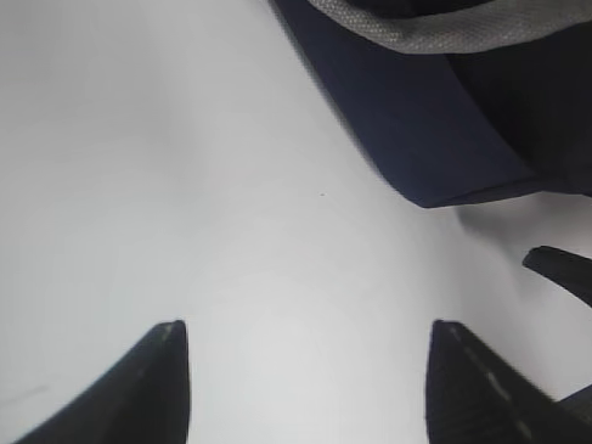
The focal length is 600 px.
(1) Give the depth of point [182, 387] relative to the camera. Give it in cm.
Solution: The depth is 11.4 cm.
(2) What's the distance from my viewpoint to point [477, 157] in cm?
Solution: About 29.4 cm.
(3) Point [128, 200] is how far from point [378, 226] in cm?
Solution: Roughly 15.3 cm.
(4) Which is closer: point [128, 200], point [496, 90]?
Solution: Point [496, 90], by the look of it.
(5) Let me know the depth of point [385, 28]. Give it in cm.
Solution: Point [385, 28] sits about 24.9 cm away.
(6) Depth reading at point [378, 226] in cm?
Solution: Its depth is about 37.7 cm.
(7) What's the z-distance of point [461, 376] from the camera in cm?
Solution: That's 9.9 cm.
